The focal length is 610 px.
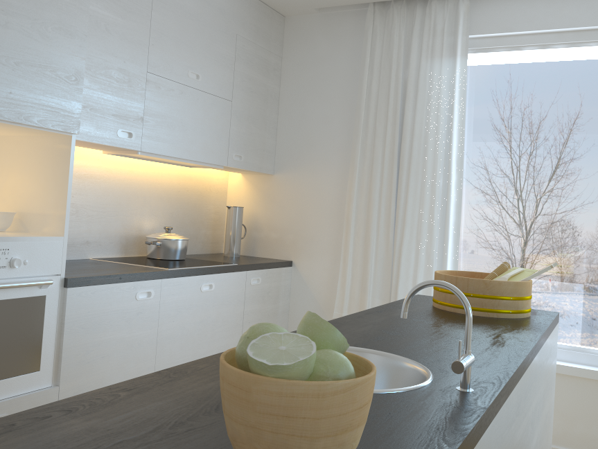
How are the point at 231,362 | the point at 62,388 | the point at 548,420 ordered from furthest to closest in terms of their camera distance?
the point at 62,388 > the point at 548,420 > the point at 231,362

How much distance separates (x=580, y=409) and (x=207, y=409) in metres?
3.08

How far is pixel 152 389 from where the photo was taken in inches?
43.9

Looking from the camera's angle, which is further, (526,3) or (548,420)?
(526,3)

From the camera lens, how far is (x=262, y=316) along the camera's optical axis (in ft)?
13.2

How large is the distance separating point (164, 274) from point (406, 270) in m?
1.53

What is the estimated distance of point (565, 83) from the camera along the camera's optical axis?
3.62 m

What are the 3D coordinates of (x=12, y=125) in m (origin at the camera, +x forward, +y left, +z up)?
(2.28, 1.08, 0.37)

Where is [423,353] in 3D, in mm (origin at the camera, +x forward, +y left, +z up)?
(1586, -316, -328)

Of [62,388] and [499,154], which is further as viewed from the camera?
[499,154]

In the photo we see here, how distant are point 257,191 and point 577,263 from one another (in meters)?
2.16

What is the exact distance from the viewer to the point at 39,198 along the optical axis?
260 centimetres

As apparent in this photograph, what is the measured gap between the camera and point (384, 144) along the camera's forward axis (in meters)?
3.96

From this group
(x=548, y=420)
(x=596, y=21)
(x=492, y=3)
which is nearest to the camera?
(x=548, y=420)

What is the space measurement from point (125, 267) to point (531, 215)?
2.36 m

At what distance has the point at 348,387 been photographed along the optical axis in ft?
2.41

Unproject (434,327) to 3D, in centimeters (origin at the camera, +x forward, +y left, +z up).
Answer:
(199, -43, -33)

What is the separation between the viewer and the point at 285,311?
4.28 m

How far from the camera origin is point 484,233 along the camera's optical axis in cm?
382

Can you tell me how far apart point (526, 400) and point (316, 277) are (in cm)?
259

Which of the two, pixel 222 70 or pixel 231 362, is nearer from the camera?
pixel 231 362

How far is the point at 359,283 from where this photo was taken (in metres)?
4.01

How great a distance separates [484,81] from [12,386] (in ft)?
10.1
